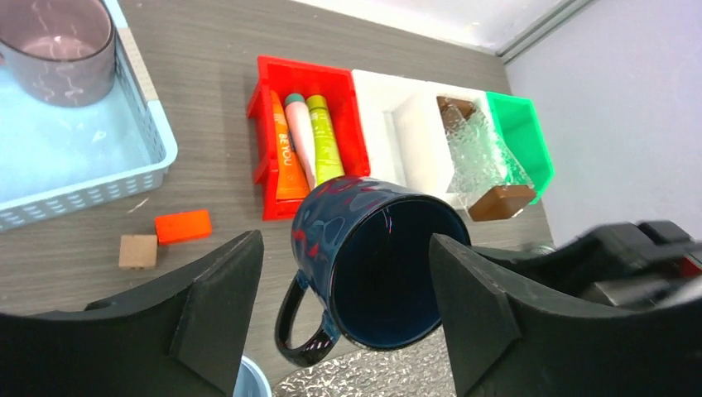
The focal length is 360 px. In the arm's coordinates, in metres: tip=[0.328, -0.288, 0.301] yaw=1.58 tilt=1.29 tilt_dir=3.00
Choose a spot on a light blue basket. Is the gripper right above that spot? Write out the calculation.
Light blue basket: pixel (88, 155)
Spot straight below the gripper: (313, 258)
Error right in the image ≈ -0.150 m
Error up in the image ≈ 0.139 m
Image right, in the arm's axes = (cos(yaw), sin(yaw)) = (cos(1.58), sin(1.58)) = (-0.009, 1.000)
Image up, in the arm's axes = (-sin(yaw), cos(yaw)) = (-1.000, -0.009)
Move = error right × image right + error up × image up = -0.150 × (-0.009, 1.000) + 0.139 × (-1.000, -0.009) = (-0.138, -0.151) m
New position = tip + move = (0.328, -0.288) + (-0.138, -0.151) = (0.190, -0.439) m
Distance to move = √((-0.138)² + (-0.151)²) = 0.205 m
Lined up (within 0.02 m)? 0.205 ≥ 0.02, so no
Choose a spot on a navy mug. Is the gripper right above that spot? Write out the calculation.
Navy mug: pixel (359, 272)
Spot straight below the gripper: (313, 258)
Error right in the image ≈ 0.051 m
Error up in the image ≈ 0.005 m (measured parallel to the ground, though from here the point appears below the landing spot)
Image right, in the arm's axes = (cos(yaw), sin(yaw)) = (cos(1.58), sin(1.58)) = (-0.009, 1.000)
Image up, in the arm's axes = (-sin(yaw), cos(yaw)) = (-1.000, -0.009)
Move = error right × image right + error up × image up = 0.051 × (-0.009, 1.000) + 0.005 × (-1.000, -0.009) = (-0.005, 0.051) m
New position = tip + move = (0.328, -0.288) + (-0.005, 0.051) = (0.323, -0.237) m
Distance to move = √((-0.005)² + 0.051²) = 0.051 m
Lined up (within 0.02 m)? 0.051 ≥ 0.02, so no
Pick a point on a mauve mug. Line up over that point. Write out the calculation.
Mauve mug: pixel (57, 32)
Spot straight below the gripper: (313, 258)
Error right in the image ≈ -0.198 m
Error up in the image ≈ 0.251 m
Image right, in the arm's axes = (cos(yaw), sin(yaw)) = (cos(1.58), sin(1.58)) = (-0.009, 1.000)
Image up, in the arm's axes = (-sin(yaw), cos(yaw)) = (-1.000, -0.009)
Move = error right × image right + error up × image up = -0.198 × (-0.009, 1.000) + 0.251 × (-1.000, -0.009) = (-0.249, -0.200) m
New position = tip + move = (0.328, -0.288) + (-0.249, -0.200) = (0.079, -0.488) m
Distance to move = √((-0.249)² + (-0.200)²) = 0.319 m
Already lined up (within 0.02 m)? 0.319 ≥ 0.02, so no
